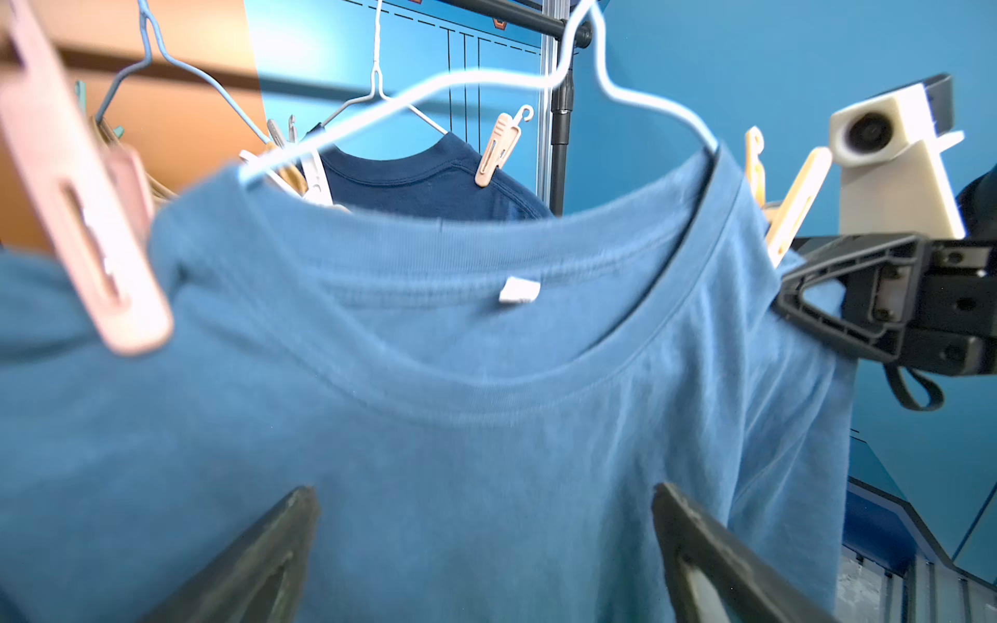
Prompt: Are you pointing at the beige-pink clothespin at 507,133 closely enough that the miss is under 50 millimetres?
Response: nope

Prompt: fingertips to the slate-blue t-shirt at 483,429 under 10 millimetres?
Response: nope

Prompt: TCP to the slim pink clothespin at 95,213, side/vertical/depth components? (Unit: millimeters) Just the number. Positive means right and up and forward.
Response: -94, +69, +22

